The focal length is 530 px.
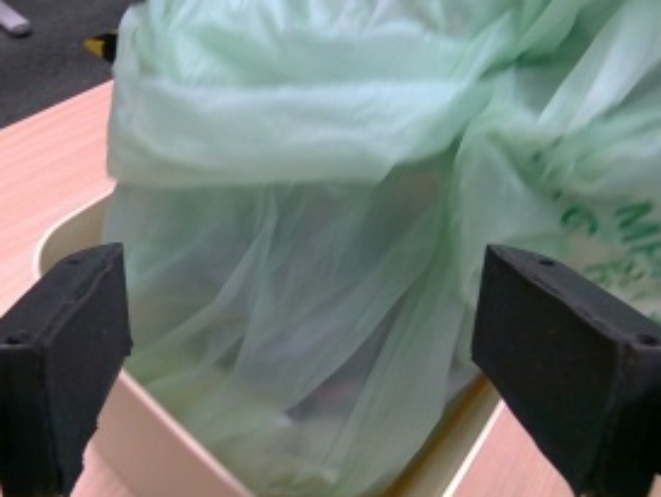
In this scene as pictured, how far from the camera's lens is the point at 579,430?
7.7cm

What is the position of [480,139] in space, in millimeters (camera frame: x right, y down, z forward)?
(33, -25, 125)

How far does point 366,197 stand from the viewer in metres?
0.140

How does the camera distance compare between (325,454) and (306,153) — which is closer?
(306,153)

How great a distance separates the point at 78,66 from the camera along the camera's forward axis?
152.1 centimetres

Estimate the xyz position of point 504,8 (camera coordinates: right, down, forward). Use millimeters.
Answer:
(42, -59, 135)

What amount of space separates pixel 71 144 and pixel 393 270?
0.361 metres

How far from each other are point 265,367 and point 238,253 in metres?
0.037

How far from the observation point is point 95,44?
1600 millimetres

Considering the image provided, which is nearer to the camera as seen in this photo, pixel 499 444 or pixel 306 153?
pixel 306 153

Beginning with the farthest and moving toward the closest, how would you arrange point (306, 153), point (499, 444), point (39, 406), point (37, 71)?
point (37, 71) → point (499, 444) → point (306, 153) → point (39, 406)

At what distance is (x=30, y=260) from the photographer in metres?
0.330

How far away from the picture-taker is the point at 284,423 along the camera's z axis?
16.2 cm

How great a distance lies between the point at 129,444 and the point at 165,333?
6.7cm

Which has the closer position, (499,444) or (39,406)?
(39,406)

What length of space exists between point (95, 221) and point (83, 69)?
5.158ft

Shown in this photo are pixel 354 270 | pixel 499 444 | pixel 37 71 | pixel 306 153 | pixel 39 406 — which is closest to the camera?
pixel 39 406

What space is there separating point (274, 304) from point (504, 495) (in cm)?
24.1

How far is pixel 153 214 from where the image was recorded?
0.476ft

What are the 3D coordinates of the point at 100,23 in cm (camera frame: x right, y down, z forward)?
(-78.0, -76.6, 169.7)

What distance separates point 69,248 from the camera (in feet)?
0.605

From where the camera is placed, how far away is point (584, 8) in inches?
5.15
